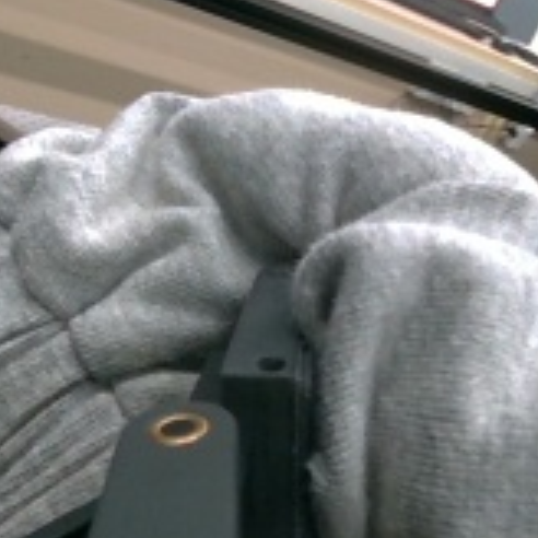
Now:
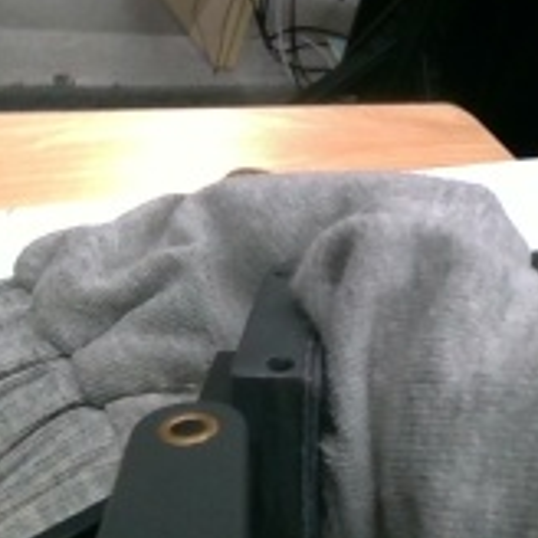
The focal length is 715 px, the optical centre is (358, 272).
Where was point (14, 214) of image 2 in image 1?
hidden
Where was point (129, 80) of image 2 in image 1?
hidden
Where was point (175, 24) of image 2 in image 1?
hidden
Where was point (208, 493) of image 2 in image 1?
on the gripper
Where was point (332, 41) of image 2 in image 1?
hidden
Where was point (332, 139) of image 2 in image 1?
out of view
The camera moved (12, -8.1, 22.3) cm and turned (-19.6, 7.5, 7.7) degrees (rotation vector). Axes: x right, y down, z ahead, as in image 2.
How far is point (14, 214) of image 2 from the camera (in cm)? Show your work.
Match in image 1: hidden, so can't triangulate
Estimated depth ≈ 31.1 cm
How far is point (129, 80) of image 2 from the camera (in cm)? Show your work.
Match in image 1: hidden, so can't triangulate
Estimated depth ≈ 149.2 cm
